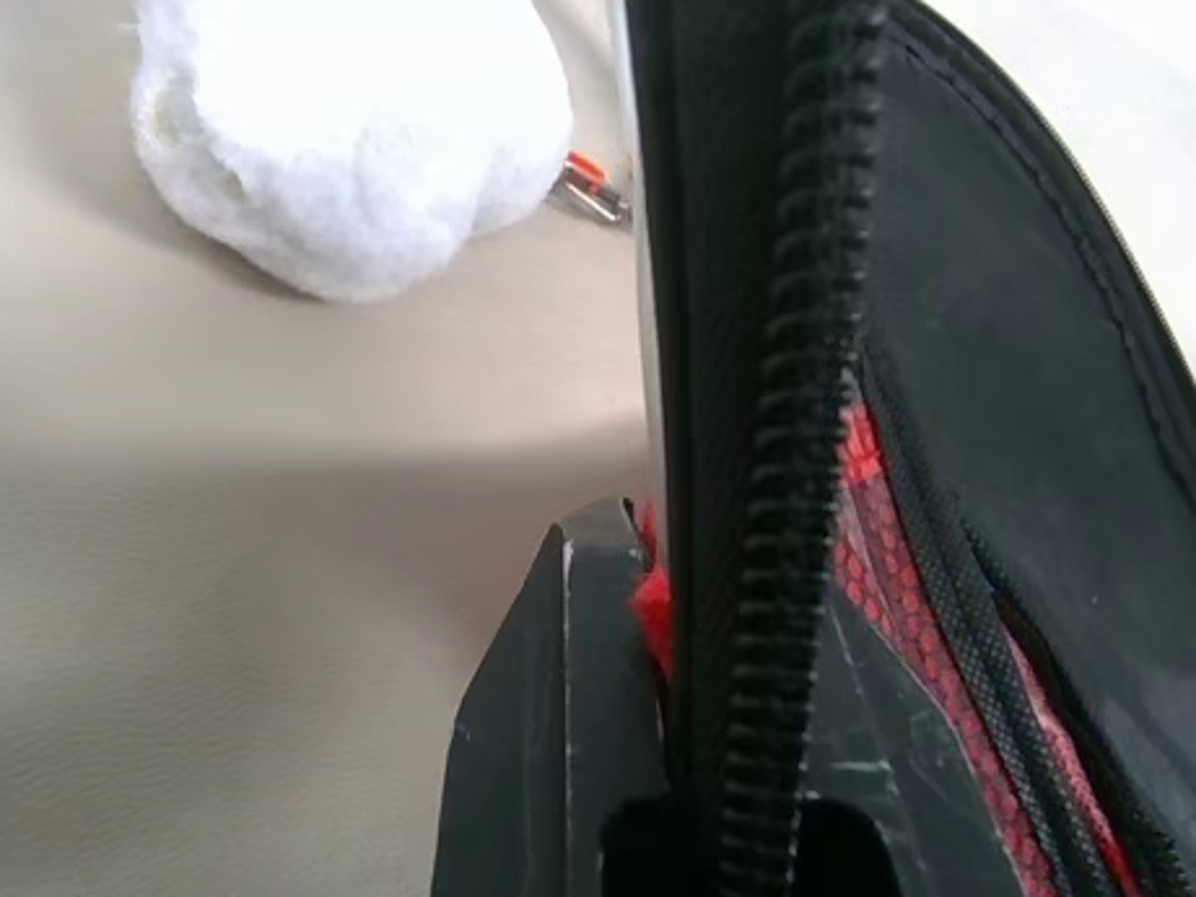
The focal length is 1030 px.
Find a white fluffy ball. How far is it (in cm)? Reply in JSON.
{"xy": [338, 128], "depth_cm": 14.1}
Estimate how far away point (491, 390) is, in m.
0.170
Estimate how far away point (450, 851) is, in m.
0.060
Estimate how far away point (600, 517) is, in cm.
9.1
